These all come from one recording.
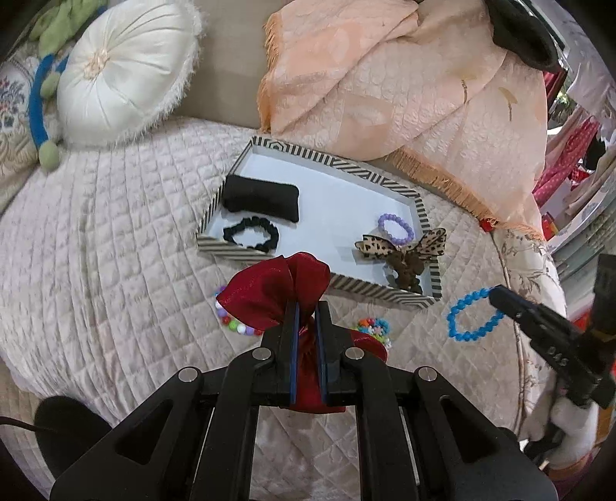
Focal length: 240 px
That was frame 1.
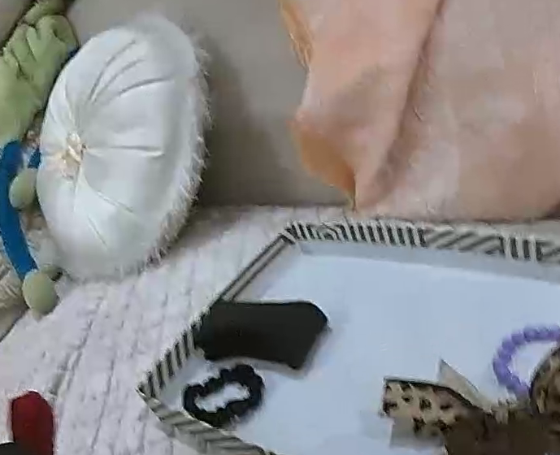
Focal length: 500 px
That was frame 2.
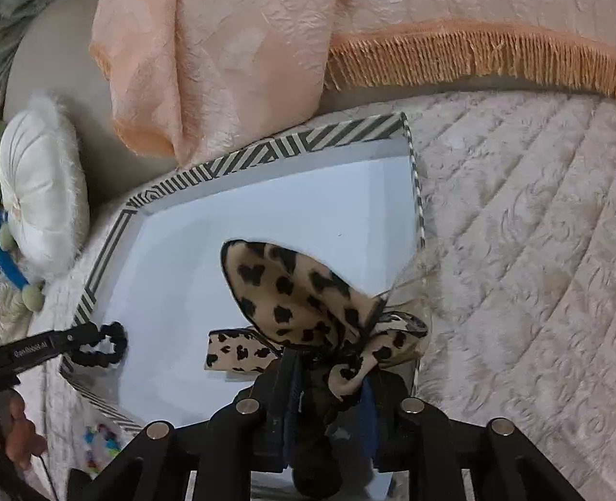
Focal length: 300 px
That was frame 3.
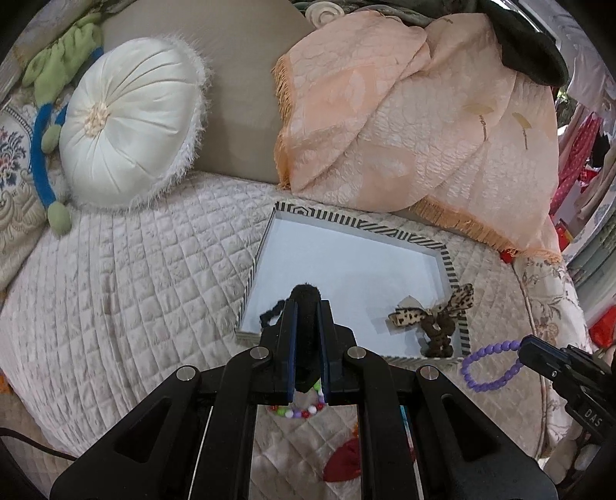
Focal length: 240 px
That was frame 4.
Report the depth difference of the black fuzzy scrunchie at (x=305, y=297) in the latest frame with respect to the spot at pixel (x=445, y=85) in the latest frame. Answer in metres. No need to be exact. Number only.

-0.23

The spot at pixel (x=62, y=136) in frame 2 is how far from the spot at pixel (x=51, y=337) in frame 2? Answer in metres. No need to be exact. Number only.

0.31

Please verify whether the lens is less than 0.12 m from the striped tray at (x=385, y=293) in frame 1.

No.

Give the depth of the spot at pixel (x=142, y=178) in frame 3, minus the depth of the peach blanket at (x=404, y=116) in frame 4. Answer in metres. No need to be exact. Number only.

0.14

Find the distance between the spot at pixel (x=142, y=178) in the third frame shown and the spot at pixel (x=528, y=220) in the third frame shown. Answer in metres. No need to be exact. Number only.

0.59

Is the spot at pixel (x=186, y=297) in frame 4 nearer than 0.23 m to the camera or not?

No.

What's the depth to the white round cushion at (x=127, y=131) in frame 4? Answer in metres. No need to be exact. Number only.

0.29

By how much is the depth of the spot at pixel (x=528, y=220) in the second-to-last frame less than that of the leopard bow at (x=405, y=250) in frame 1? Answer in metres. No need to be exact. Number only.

0.19

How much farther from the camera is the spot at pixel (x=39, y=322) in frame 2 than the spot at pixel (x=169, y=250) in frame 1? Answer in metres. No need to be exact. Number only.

0.46

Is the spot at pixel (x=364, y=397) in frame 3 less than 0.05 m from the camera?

No.

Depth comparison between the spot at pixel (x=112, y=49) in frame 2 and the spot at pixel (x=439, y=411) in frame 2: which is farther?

spot at pixel (x=112, y=49) in frame 2

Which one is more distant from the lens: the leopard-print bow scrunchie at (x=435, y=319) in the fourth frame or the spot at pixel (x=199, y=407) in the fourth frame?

leopard-print bow scrunchie at (x=435, y=319) in the fourth frame

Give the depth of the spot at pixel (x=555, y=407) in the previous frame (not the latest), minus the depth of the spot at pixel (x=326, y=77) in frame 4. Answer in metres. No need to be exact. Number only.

-0.25

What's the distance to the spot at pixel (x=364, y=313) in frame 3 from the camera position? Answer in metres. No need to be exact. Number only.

0.10

